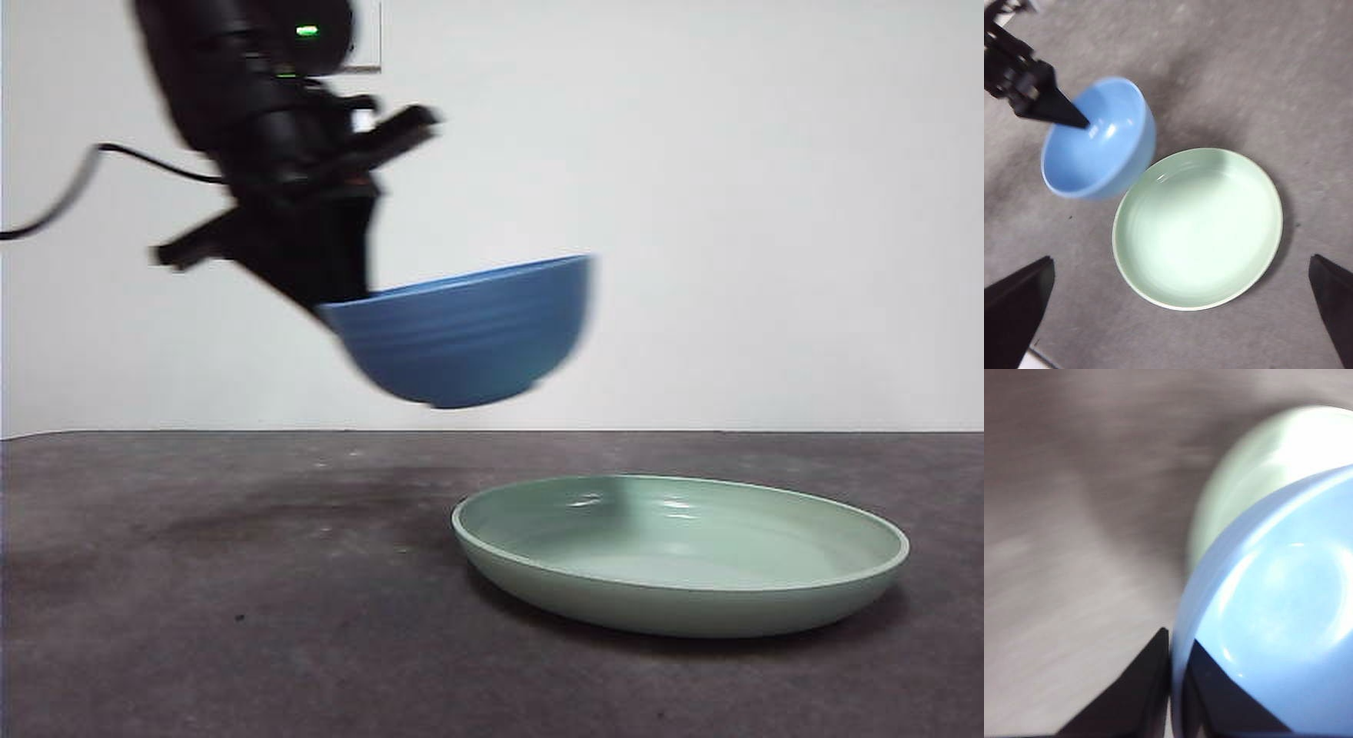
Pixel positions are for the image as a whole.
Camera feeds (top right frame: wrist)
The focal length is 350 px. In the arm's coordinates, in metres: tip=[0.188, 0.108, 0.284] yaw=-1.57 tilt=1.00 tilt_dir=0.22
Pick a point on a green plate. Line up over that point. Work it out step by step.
Green plate: at (1197, 228)
Where the gripper would land: (1269, 363)
Error right in the picture ~ -0.063 m
Error up in the picture ~ 0.143 m
Picture right, in the arm's axes = (cos(yaw), sin(yaw)) = (cos(-1.57), sin(-1.57)) = (0.001, -1.000)
Picture up, in the arm's axes = (-sin(yaw), cos(yaw)) = (1.000, 0.001)
Move = error right * picture right + error up * picture up = -0.063 * (0.001, -1.000) + 0.143 * (1.000, 0.001) = (0.143, 0.063) m
Target = tip + move = (0.188, 0.108) + (0.143, 0.063) = (0.331, 0.171) m
Length of the move = sqrt(0.143**2 + 0.063**2) = 0.156 m
Lined up already (within 0.02 m)? 0.156 >= 0.02, so no
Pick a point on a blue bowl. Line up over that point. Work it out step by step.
Blue bowl: at (1098, 138)
Where the gripper would land: (1269, 363)
Error right in the picture ~ -0.160 m
Error up in the picture ~ 0.235 m
Picture right, in the arm's axes = (cos(yaw), sin(yaw)) = (cos(-1.57), sin(-1.57)) = (0.001, -1.000)
Picture up, in the arm's axes = (-sin(yaw), cos(yaw)) = (1.000, 0.001)
Move = error right * picture right + error up * picture up = -0.160 * (0.001, -1.000) + 0.235 * (1.000, 0.001) = (0.235, 0.160) m
Target = tip + move = (0.188, 0.108) + (0.235, 0.160) = (0.423, 0.268) m
Length of the move = sqrt(0.235**2 + 0.160**2) = 0.284 m
Lined up already (within 0.02 m)? 0.284 >= 0.02, so no
